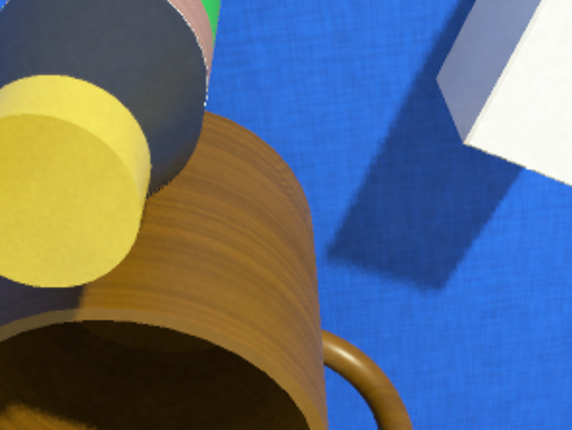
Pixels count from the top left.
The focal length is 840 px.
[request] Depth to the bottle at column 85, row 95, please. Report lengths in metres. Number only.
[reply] 0.119
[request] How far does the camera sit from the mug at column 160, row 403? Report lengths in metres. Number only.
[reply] 0.251
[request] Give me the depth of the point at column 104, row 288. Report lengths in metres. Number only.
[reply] 0.159
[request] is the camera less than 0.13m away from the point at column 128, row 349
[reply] Nope.
